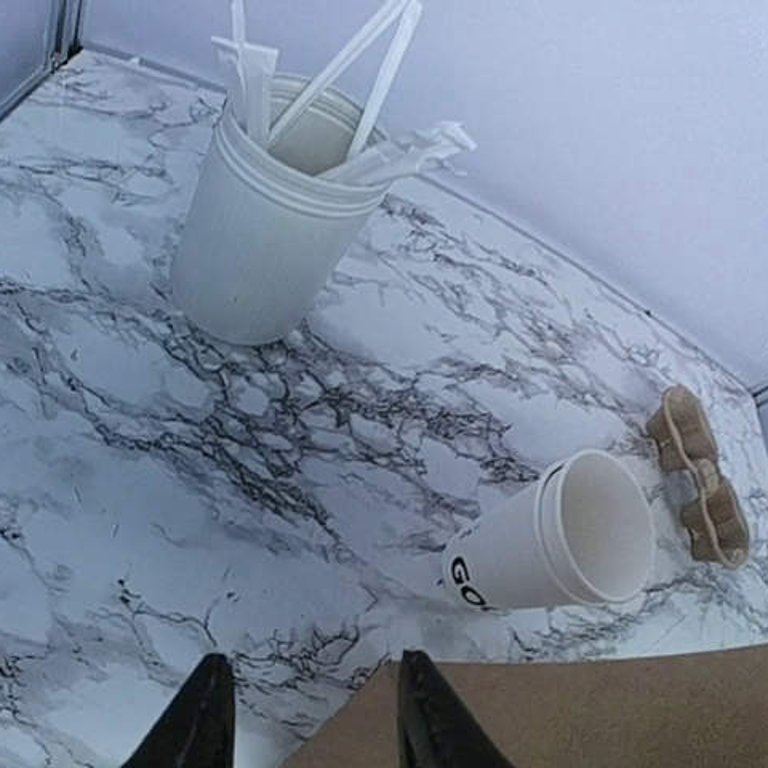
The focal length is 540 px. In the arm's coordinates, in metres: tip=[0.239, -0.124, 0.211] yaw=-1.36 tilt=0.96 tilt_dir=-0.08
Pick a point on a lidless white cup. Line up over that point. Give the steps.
Lidless white cup: at (586, 535)
Where the gripper would land: (172, 657)
Offset right in the picture ~ 0.237 m
Offset up in the picture ~ 0.065 m
Picture right, in the arm's axes = (cos(yaw), sin(yaw)) = (cos(-1.36), sin(-1.36)) = (0.209, -0.978)
Picture up, in the arm's axes = (-sin(yaw), cos(yaw)) = (0.978, 0.209)
Move = offset right * picture right + offset up * picture up = 0.237 * (0.209, -0.978) + 0.065 * (0.978, 0.209) = (0.113, -0.218) m
New position = tip + move = (0.239, -0.124) + (0.113, -0.218) = (0.352, -0.342) m
Distance to move = sqrt(0.113**2 + (-0.218)**2) = 0.246 m
Lined up before the move (within 0.02 m)? 0.246 >= 0.02, so no
